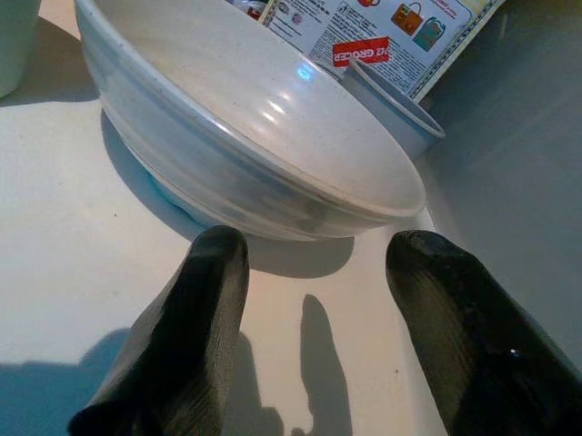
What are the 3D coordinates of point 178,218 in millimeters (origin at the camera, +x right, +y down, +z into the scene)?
(-46, 2, 155)

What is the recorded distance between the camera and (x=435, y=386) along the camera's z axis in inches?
3.10

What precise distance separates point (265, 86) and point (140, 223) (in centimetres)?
12.0

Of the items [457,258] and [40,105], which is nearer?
[457,258]

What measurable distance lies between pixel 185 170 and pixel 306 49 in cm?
23.8

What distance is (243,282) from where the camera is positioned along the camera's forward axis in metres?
0.10

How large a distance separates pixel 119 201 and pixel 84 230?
22 mm

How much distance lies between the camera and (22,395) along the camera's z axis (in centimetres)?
8.4

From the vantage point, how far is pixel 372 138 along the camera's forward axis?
0.21 m

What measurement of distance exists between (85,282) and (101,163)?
6.0 centimetres

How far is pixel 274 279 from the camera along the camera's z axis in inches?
6.43

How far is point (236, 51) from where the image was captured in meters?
0.21

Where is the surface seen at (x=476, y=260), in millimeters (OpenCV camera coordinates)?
(41, 10, 80)

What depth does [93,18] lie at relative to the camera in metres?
0.09

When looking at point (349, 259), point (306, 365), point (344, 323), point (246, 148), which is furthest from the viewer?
point (349, 259)

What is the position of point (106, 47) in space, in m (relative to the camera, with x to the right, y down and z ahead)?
(-0.045, -0.041, 0.091)

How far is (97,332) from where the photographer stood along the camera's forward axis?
0.10 m

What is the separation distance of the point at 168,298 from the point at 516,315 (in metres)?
0.06

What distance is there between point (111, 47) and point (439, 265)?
0.09 metres

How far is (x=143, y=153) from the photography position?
11.3cm

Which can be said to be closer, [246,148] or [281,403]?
[246,148]

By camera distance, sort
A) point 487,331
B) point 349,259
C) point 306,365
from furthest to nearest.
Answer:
point 349,259
point 306,365
point 487,331

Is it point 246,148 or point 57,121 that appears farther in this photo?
point 57,121
